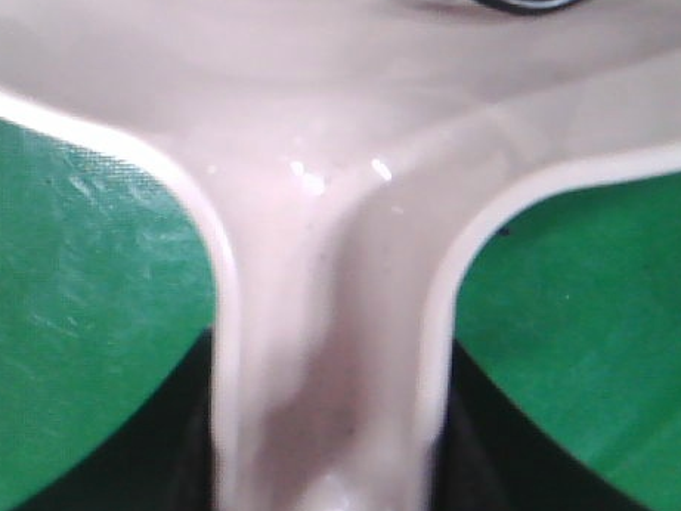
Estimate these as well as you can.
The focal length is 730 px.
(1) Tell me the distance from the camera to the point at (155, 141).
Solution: approximately 4.1 in
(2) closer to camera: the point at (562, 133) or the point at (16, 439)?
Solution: the point at (562, 133)
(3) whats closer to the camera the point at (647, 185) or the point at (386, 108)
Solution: the point at (386, 108)
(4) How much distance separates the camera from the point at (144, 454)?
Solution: approximately 3.1 in
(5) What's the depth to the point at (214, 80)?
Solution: approximately 5.2 in
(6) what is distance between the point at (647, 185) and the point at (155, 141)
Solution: approximately 4.4 in
